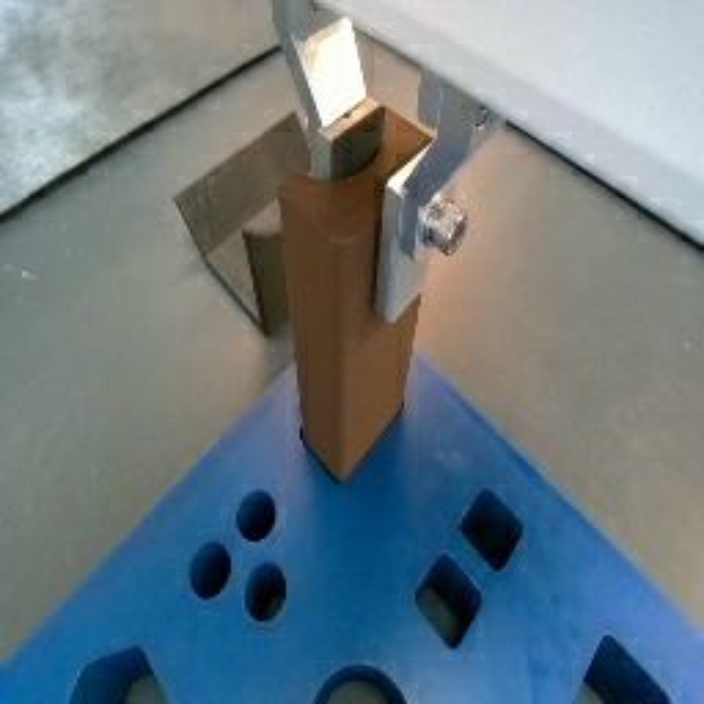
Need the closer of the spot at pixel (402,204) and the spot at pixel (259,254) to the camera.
The spot at pixel (402,204)
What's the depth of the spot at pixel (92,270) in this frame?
Roughly 33.7 centimetres
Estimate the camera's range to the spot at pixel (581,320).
Roughly 31.2 centimetres
